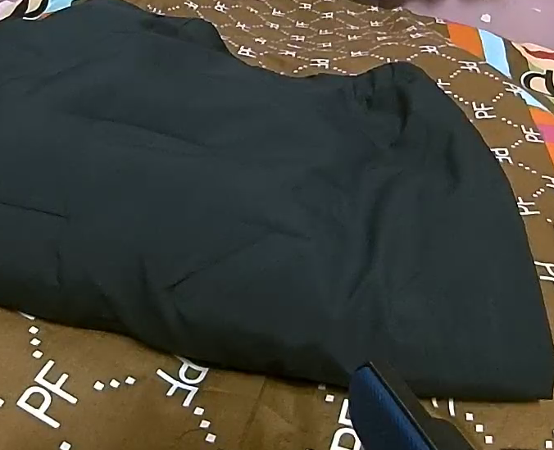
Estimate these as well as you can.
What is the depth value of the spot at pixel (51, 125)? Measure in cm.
Approximately 24.5 centimetres.
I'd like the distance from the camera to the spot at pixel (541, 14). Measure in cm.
Looks like 111.2 centimetres.
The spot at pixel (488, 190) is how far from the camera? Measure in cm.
Depth: 29.8 centimetres.
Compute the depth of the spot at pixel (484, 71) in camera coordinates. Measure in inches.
About 24.3 inches.
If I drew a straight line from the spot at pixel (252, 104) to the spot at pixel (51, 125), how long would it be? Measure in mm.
About 119 millimetres, straight-line.
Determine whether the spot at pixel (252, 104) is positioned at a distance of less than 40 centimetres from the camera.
Yep
